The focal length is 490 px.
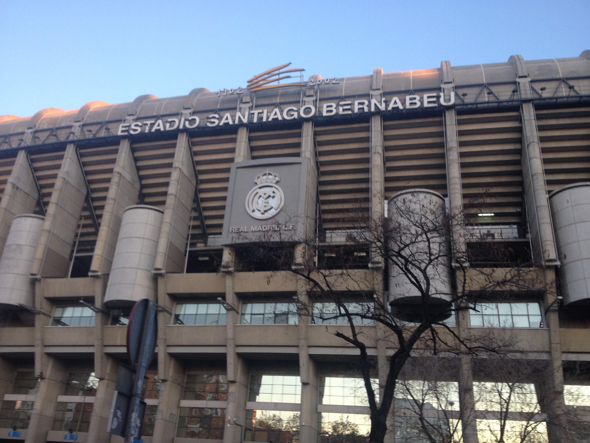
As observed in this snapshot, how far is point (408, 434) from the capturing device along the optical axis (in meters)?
32.7

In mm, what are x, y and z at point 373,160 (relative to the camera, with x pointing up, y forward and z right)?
(4855, 38750, 6232)

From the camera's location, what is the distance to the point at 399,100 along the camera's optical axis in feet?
133

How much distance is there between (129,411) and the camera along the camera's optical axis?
6664mm

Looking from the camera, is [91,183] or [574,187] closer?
[574,187]

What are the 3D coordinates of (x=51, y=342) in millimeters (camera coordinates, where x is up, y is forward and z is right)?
(-9874, 39906, -19934)

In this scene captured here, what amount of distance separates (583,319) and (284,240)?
21.9 meters

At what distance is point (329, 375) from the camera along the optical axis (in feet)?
125

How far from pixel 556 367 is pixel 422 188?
1656 centimetres

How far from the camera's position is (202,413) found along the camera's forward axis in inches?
1518

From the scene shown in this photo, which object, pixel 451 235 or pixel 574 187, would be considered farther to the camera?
pixel 574 187

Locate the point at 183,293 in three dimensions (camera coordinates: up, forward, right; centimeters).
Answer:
(-568, 3853, -878)

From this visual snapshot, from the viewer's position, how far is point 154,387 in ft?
134

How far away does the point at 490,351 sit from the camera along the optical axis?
19.9 metres

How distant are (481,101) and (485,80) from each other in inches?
89.8

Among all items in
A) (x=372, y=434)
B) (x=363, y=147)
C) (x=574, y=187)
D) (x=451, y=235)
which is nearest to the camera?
(x=372, y=434)

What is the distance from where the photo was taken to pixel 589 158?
38.4 metres

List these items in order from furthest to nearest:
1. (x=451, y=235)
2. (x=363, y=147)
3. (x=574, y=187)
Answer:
(x=363, y=147) > (x=574, y=187) > (x=451, y=235)

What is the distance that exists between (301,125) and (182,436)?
2695 centimetres

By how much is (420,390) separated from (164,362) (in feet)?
62.8

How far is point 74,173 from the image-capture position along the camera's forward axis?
149ft

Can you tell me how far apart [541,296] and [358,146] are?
18.2 m

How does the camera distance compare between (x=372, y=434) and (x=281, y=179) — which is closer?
(x=372, y=434)
